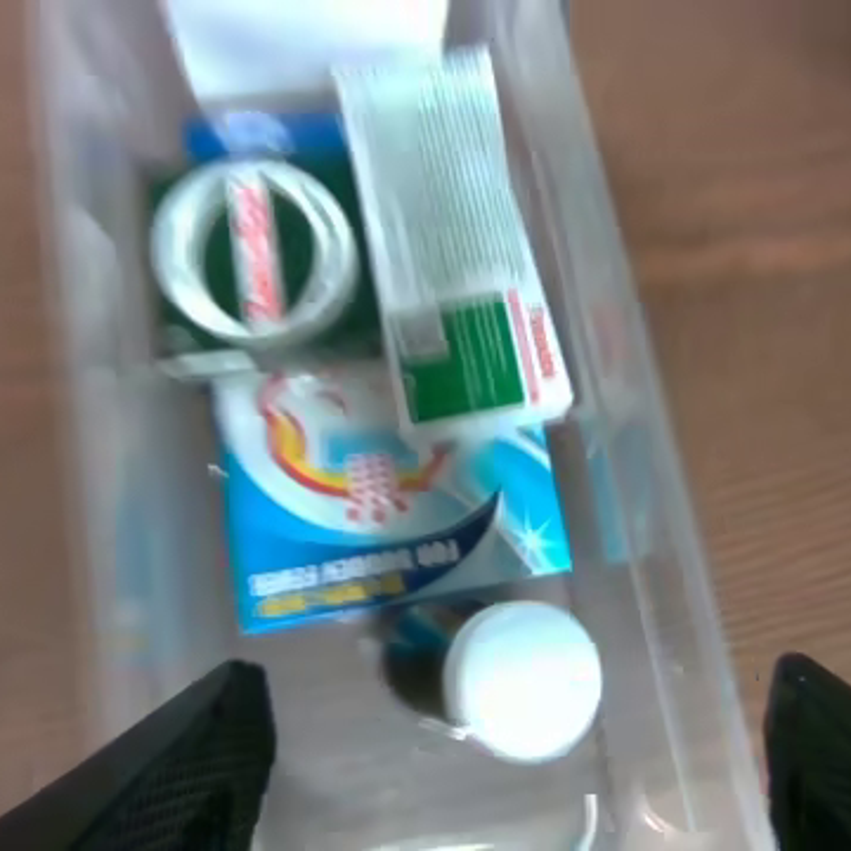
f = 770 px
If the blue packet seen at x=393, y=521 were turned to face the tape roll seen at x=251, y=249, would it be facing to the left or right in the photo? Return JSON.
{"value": "left"}
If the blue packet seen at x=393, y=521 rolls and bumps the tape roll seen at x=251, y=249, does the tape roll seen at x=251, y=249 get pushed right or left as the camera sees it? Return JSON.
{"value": "left"}
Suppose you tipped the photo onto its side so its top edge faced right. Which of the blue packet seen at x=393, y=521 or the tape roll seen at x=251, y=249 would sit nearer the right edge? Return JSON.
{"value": "the tape roll"}
